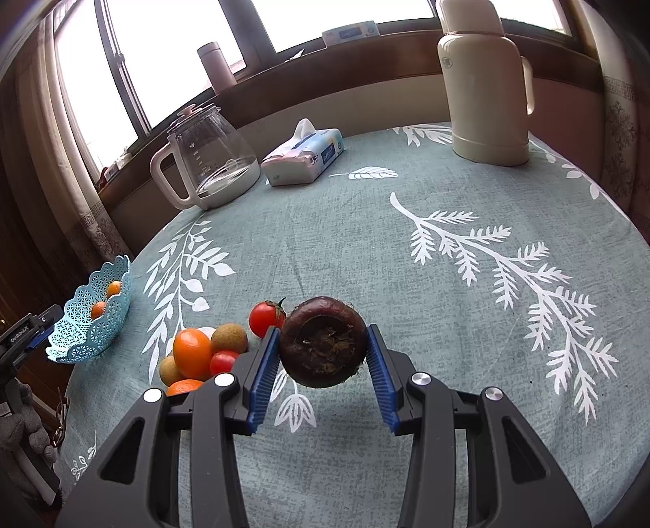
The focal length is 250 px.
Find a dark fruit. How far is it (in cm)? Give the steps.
Pixel: (323, 336)
Opposite edges: (279, 342), (367, 342)
Span in the image = 367 − 279 = 88 px
Actual span ≈ 3.9 cm
Distance = focal length × actual span ÷ span in the image = 250 × 3.9 ÷ 88 = 11.1 cm
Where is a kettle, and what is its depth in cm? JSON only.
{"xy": [217, 165], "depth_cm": 42.5}
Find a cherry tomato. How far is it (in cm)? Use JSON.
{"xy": [267, 314], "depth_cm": 17.5}
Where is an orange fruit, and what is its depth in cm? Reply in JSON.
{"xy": [174, 387], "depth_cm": 13.1}
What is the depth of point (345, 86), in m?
0.46
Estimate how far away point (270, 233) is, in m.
0.29
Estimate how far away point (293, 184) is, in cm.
38.5
